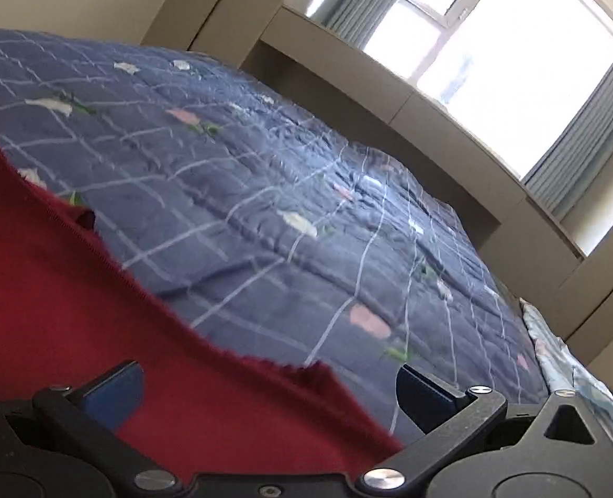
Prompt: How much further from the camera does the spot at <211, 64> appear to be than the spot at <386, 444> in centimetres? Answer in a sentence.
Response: It's 75.4cm deeper.

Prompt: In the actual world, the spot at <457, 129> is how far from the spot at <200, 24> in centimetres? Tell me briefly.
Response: About 126.9cm apart.

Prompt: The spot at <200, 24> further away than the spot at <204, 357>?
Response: yes

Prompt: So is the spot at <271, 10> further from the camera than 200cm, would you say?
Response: no

